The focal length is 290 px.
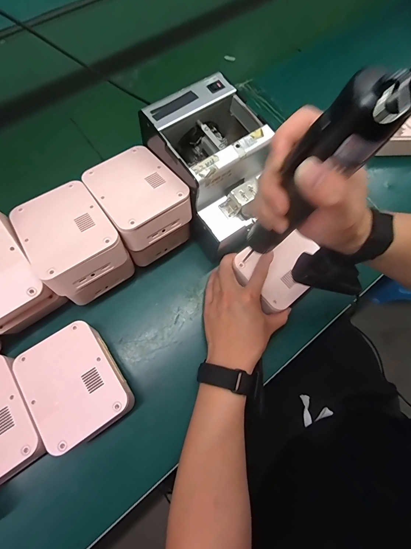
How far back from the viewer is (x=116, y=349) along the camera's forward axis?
410mm

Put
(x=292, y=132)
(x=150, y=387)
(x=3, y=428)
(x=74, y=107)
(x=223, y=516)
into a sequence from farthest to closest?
(x=74, y=107) → (x=150, y=387) → (x=3, y=428) → (x=223, y=516) → (x=292, y=132)

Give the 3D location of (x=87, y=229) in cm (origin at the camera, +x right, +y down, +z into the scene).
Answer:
(-13.8, -5.2, 34.1)

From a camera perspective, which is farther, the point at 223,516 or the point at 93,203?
the point at 93,203

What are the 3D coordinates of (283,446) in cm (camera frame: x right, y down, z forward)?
(11.8, 25.9, 44.1)

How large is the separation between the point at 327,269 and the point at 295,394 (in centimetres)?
29.8

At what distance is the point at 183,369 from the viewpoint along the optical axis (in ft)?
1.357

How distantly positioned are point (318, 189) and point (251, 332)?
0.201 metres

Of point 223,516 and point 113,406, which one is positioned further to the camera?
point 113,406

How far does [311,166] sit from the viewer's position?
181 millimetres

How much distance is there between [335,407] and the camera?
0.476m

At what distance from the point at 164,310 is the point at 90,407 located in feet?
0.512

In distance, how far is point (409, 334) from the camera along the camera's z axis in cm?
111.1

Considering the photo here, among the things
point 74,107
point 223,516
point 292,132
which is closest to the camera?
point 292,132

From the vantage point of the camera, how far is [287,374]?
519 mm

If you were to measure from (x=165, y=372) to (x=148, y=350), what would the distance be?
0.039m

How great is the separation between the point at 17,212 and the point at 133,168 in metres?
0.153

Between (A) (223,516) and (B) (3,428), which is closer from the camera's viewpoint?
(A) (223,516)

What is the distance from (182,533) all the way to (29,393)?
222mm

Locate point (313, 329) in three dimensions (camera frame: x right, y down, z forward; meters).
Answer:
(0.160, 0.081, 0.432)

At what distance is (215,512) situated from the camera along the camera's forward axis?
285 mm

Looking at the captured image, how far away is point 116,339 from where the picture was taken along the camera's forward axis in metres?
0.415

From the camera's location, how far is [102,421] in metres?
0.331
